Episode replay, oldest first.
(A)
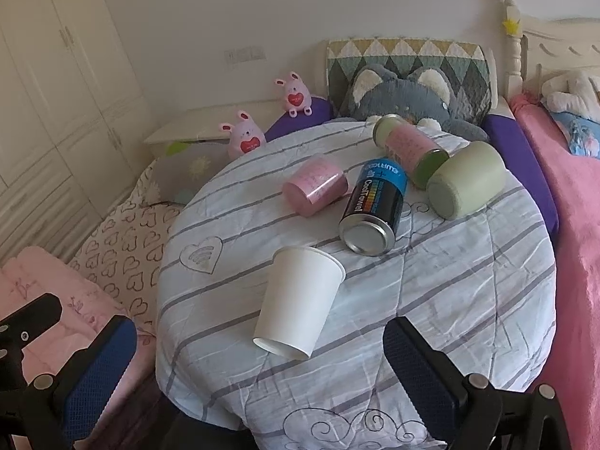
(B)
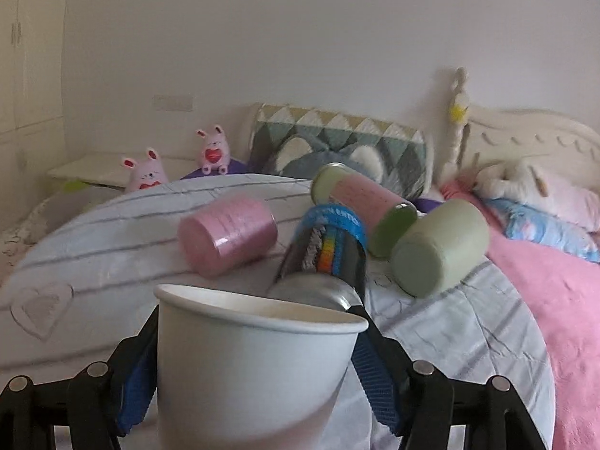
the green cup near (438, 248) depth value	211 mm
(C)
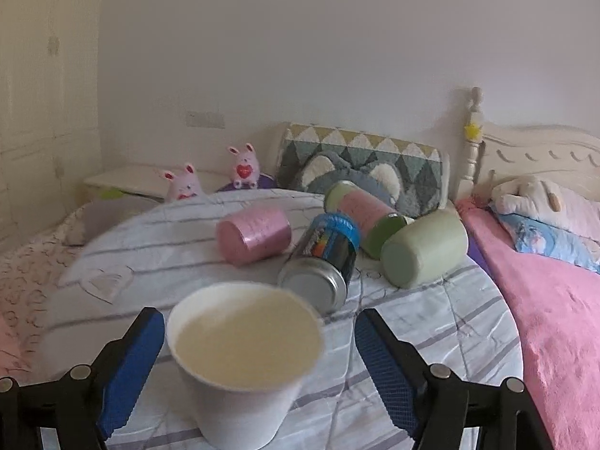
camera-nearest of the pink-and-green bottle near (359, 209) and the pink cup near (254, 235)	The pink cup
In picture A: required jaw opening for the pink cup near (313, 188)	84 mm
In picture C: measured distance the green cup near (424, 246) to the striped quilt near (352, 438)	214 mm
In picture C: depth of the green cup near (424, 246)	282 mm
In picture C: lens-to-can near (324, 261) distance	241 mm
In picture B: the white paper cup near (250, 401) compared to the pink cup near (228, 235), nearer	The white paper cup
